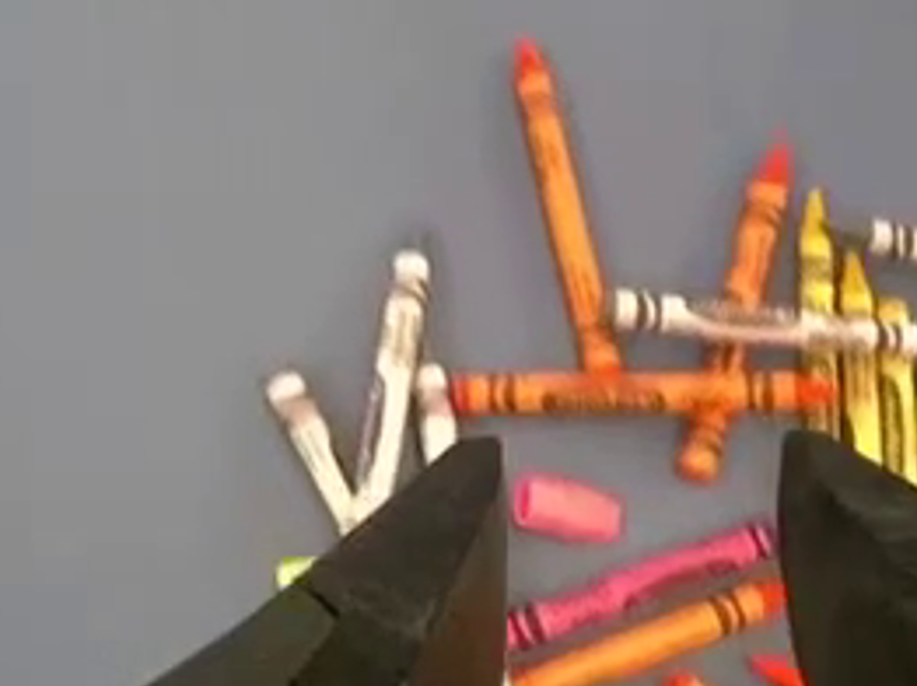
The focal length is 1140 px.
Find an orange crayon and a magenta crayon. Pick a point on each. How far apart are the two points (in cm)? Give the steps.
Orange crayon: at (530, 78), depth ~ 29.4 cm
Magenta crayon: at (726, 551), depth ~ 26.9 cm
Gap in the image plane ~ 12.5 cm
Depth gap = 29.4 - 26.9 = 2.5 cm
Distance = sqrt(gap in the image plane**2 + depth gap**2) = sqrt(12.5**2 + 2.5**2) = 12.7 cm
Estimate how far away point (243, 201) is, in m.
0.28
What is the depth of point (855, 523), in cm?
8.6
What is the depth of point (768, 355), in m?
0.29
